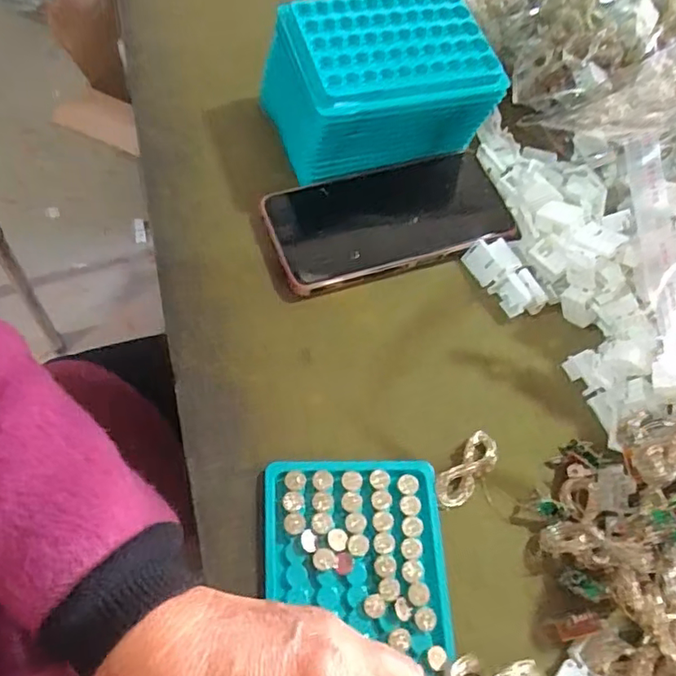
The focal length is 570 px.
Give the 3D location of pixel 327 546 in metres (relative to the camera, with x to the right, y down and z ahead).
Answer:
(-0.006, 0.110, 0.294)

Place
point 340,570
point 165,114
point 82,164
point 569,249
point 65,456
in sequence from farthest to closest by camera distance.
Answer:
point 82,164
point 165,114
point 569,249
point 340,570
point 65,456

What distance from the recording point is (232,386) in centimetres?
33.9

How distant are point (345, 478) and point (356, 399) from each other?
0.051 metres

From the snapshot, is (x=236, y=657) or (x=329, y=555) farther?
(x=329, y=555)

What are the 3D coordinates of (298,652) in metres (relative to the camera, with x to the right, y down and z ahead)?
(-0.014, 0.115, 0.200)

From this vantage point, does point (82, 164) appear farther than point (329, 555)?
Yes

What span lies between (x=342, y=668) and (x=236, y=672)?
0.127 feet

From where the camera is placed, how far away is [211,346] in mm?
347

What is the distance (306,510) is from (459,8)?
334 mm

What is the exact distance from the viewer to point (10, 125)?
1.243 meters

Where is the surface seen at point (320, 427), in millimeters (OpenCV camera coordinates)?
(-10, 53, 333)

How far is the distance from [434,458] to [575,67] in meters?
0.298

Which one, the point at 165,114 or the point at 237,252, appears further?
the point at 165,114

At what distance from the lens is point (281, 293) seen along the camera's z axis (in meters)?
0.368

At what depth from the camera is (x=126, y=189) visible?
1135 millimetres

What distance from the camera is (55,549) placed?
0.200m

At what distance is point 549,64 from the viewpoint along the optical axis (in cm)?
42.3

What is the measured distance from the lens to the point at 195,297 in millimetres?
366

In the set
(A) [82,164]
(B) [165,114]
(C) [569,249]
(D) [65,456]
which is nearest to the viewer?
(D) [65,456]

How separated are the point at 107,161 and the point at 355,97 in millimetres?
895

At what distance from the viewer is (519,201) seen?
0.396 m

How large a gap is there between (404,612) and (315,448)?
0.323 feet
